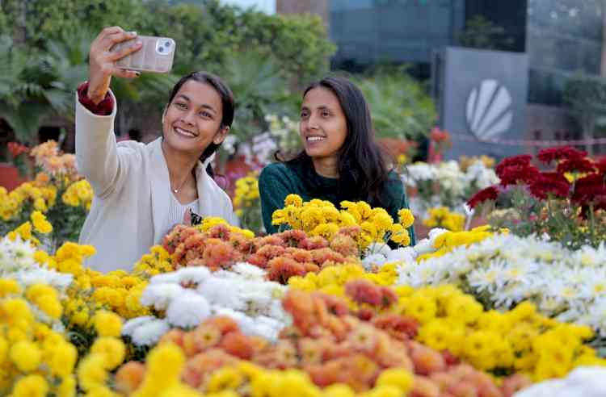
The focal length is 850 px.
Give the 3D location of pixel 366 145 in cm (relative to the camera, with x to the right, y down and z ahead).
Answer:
(30, -25, 403)

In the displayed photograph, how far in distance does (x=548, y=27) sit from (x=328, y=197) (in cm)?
2201

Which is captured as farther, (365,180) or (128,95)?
(128,95)

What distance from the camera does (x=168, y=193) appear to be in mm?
3402

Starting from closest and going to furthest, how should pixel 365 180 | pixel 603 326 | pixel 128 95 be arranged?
pixel 603 326, pixel 365 180, pixel 128 95

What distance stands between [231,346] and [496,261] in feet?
2.42

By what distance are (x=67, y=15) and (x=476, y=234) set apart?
1016 centimetres

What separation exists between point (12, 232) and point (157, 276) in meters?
0.62

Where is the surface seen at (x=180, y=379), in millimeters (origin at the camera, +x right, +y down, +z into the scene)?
(-229, 340, 1587)

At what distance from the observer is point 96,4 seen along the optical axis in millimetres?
11578

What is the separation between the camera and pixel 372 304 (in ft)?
6.28

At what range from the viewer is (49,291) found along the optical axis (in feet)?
6.15

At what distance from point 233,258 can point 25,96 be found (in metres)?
7.85

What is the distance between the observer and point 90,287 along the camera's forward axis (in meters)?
2.27

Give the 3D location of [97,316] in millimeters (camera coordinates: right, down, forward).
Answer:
(-475, 273, 1957)

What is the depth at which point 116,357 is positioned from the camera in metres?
1.68

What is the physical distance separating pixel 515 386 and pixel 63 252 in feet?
4.03

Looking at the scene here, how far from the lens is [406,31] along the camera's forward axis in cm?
2453

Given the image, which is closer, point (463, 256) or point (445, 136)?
point (463, 256)

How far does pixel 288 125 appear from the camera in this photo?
9711 mm

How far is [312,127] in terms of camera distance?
3865 mm

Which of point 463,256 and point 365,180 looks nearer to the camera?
point 463,256

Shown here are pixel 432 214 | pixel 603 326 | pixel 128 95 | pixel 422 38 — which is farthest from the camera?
pixel 422 38
